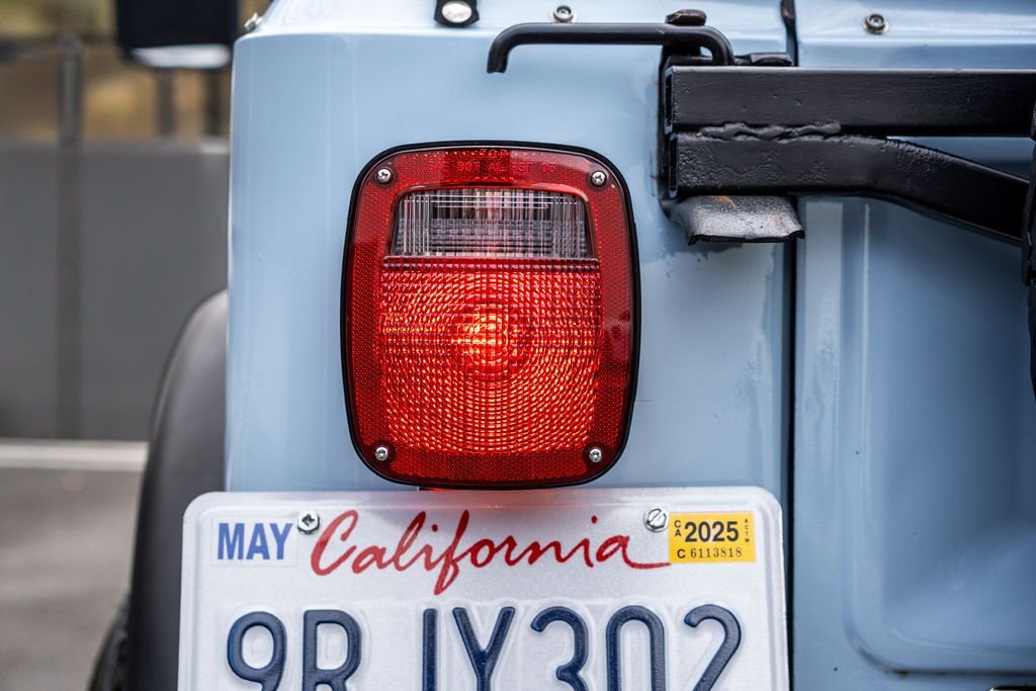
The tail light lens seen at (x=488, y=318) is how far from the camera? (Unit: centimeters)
86.9
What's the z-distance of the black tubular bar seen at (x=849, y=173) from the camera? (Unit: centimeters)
89.6
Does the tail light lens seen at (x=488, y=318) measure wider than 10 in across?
No
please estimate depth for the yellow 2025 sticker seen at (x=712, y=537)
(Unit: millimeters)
896
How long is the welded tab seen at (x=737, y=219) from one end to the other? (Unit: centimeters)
6.7
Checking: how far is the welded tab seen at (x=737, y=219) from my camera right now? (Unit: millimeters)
875
